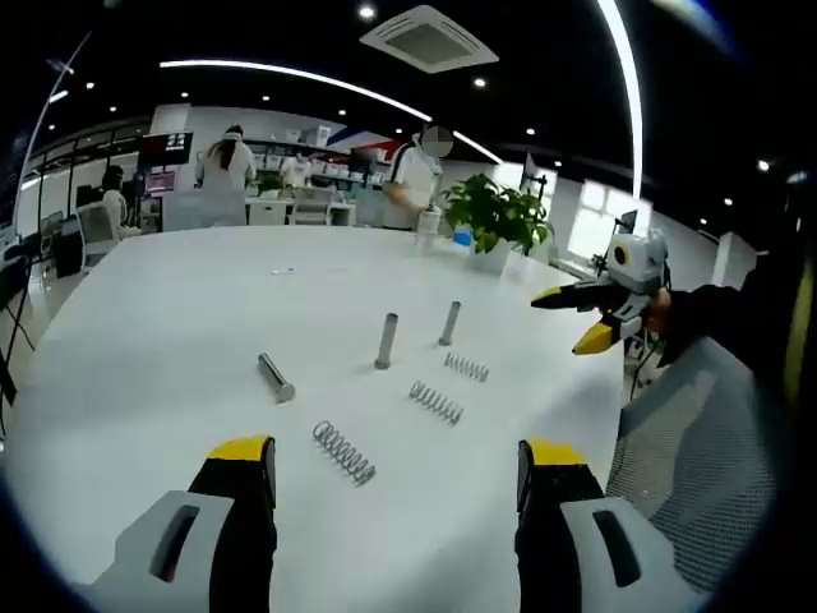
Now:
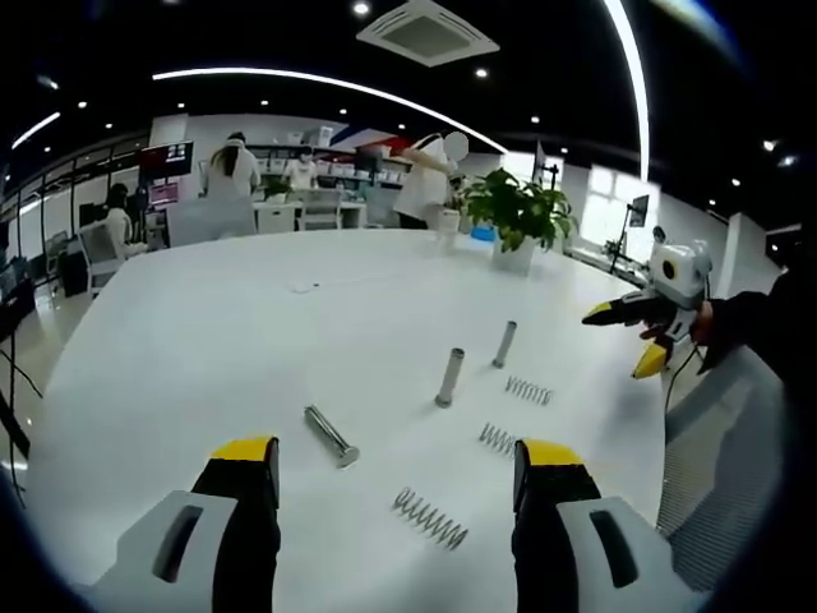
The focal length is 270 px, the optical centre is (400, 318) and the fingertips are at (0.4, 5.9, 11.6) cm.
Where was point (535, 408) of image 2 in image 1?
[472, 382]
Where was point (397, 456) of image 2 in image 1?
[329, 400]
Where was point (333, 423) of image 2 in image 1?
[281, 370]
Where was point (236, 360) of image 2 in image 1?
[212, 323]
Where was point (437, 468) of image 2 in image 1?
[363, 414]
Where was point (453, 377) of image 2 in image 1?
[389, 340]
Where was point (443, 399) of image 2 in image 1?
[382, 362]
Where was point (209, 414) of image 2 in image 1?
[181, 361]
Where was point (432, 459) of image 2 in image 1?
[360, 406]
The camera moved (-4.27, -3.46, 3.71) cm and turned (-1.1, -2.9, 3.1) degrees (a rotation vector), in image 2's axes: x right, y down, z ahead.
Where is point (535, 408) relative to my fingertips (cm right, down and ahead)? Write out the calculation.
In image 1: (472, 382)
Lens distortion: too large to triangulate
Depth by eye ≈ 24.6 cm
Right of the camera ≈ 14.1 cm
Down from the camera ≈ 9.4 cm
Offset = (right, down, depth) - fingertips = (14.1, 9.4, 24.6) - (0.4, 5.9, 11.6) = (13.7, 3.5, 13.0) cm
Would closing now pinch that exact spot? no
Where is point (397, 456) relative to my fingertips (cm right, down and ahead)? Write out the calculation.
In image 1: (329, 400)
Lens distortion: too large to triangulate
Depth by eye ≈ 18.4 cm
Right of the camera ≈ -0.2 cm
Down from the camera ≈ 10.4 cm
Offset = (right, down, depth) - fingertips = (-0.2, 10.4, 18.4) - (0.4, 5.9, 11.6) = (-0.6, 4.5, 6.8) cm
Would closing now pinch that exact spot? no
